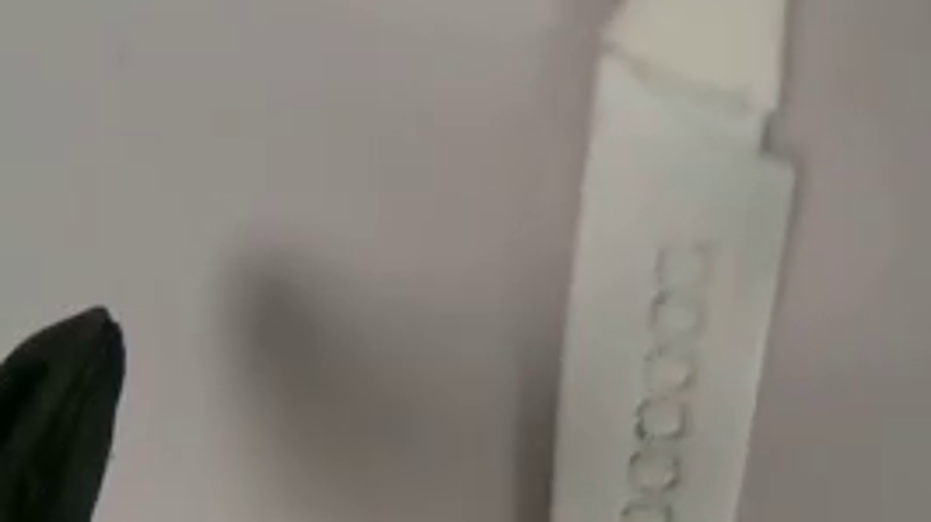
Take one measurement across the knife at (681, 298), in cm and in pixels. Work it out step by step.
Physical size ≈ 2.7 cm
Opposite edges: (570, 285), (772, 309)
Apparent size = √((772 − 570)² + (309 − 285)²) = 203 px
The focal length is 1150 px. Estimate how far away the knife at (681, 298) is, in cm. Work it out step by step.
Depth = focal length × physical size / apparent size = 1150 × 2.7 / 203 = 15.3 cm
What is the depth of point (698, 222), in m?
0.143
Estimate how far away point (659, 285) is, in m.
0.144
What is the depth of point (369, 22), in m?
0.138
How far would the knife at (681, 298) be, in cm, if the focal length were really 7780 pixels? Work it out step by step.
Depth = focal length × physical size / apparent size = 7780 × 2.7 / 203 = 103.5 cm
